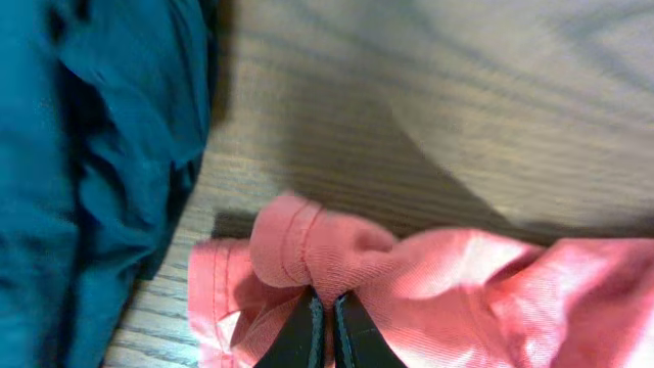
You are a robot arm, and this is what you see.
Q1. camera to the surface at (36, 310) distance pls
Roughly is fine.
A1. 120 mm.

Q2. farther from camera: the surface at (65, 72) than the surface at (162, 180)?
A2. No.

Q3. At what distance from the camera does the surface at (19, 147) appear? Roughly is fine.
A3. 110 mm.

Q4. For this image, determine the depth of the surface at (65, 336). Roughly is fine.
A4. 141 mm.

